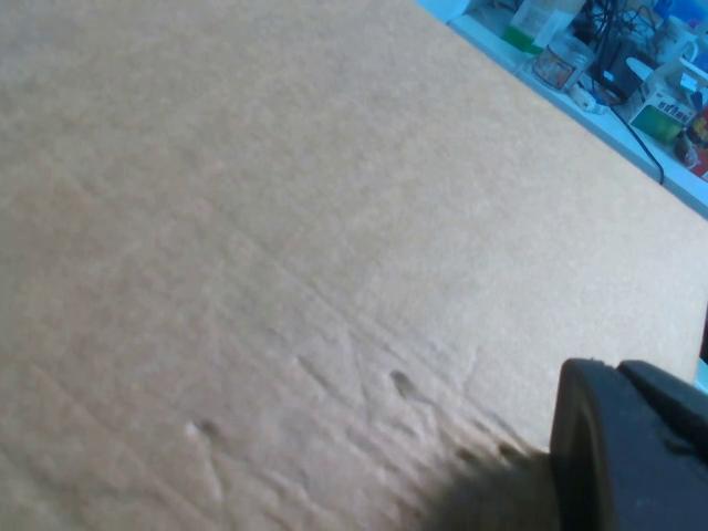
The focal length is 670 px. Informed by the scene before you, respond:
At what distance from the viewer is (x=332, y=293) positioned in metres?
0.136

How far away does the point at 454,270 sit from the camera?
155 millimetres

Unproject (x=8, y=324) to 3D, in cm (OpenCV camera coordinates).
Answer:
(-5.4, 0.8, 10.6)

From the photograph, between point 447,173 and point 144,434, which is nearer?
point 144,434

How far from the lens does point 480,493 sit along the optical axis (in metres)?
0.121

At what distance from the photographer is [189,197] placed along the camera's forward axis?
0.137 metres

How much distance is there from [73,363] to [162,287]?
21 mm

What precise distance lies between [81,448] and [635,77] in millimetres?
773

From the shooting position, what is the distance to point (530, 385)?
0.141 m

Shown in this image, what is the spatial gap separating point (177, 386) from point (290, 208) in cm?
5.1

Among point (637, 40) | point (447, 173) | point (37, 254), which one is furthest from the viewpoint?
point (637, 40)

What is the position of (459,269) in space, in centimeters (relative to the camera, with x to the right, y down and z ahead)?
(2.4, -0.1, 15.6)

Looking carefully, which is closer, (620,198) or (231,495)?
(231,495)

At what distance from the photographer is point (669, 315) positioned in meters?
0.175

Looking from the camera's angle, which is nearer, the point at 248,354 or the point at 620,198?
the point at 248,354

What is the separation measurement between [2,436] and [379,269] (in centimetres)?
7.8

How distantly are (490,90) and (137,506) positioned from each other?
0.168m

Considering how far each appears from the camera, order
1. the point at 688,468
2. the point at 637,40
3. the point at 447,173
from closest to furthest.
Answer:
the point at 688,468, the point at 447,173, the point at 637,40

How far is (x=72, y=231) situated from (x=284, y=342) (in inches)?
1.68

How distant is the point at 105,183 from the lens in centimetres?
13.1

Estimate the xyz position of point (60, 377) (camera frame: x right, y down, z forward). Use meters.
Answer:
(-0.045, 0.016, 0.104)

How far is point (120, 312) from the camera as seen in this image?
0.377 feet

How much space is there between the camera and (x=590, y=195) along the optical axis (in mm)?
200
